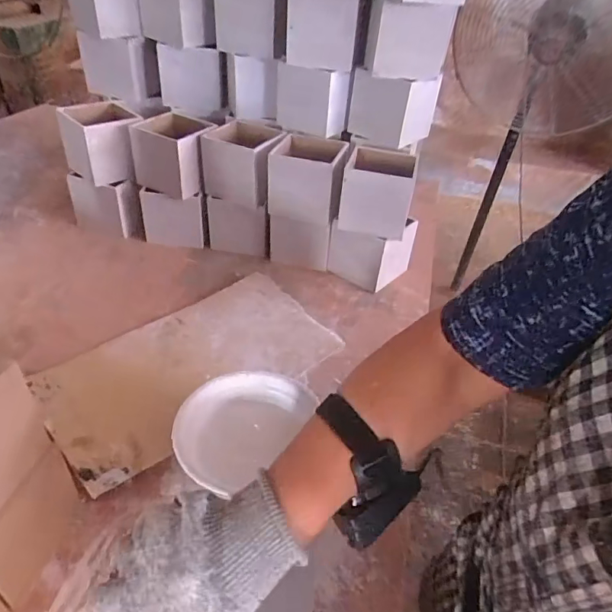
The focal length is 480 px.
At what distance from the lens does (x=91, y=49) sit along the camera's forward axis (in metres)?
0.914

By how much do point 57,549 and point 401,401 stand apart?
394mm

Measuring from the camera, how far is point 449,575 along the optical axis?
0.566 metres

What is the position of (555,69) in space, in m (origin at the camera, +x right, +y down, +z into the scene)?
(0.683, -0.649, 1.309)

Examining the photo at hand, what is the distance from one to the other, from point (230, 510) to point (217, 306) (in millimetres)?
502

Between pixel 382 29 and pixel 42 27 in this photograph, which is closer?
pixel 382 29

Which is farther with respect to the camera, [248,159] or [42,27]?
[42,27]

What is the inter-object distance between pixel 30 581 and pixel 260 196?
2.089 ft

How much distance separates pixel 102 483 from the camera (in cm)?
52.1

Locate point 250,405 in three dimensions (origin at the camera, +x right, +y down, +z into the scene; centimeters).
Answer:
(-6.9, 12.5, 59.5)

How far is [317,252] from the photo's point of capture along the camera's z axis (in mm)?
890

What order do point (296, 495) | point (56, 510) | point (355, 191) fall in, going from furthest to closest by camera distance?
point (355, 191) → point (56, 510) → point (296, 495)

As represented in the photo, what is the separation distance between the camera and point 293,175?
2.534 feet

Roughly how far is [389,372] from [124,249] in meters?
0.728

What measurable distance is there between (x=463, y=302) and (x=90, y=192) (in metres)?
0.821

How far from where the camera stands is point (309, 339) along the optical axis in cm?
74.5

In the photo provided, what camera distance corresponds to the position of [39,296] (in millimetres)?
775

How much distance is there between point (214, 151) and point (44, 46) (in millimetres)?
2064

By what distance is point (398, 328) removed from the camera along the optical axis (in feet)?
2.600

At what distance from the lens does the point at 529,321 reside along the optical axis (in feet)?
0.964

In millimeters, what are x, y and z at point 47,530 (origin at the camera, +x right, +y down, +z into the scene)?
(-264, 230, 485)

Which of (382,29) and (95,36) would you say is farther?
(95,36)

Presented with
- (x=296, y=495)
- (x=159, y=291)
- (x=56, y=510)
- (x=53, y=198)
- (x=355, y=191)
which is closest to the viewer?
(x=296, y=495)
